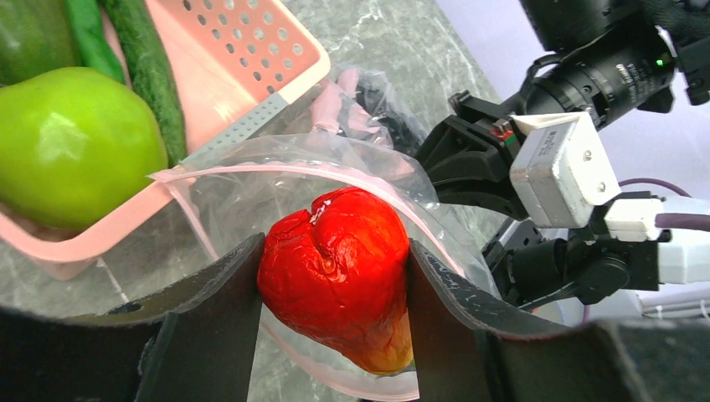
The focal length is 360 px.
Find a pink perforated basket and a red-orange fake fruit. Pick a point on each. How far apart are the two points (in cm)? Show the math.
Pink perforated basket: pixel (247, 56), depth: about 28.6 cm
Red-orange fake fruit: pixel (336, 247), depth: about 11.6 cm
Difference in the image plane: about 15.3 cm
Depth difference = 28.6 - 11.6 = 17.0 cm
Straight-line distance = sqrt(difference in the image plane^2 + depth difference^2) = sqrt(15.3^2 + 17.0^2) = 22.9 cm
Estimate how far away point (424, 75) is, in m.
0.493
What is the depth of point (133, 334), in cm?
5.3
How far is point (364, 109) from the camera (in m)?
0.323
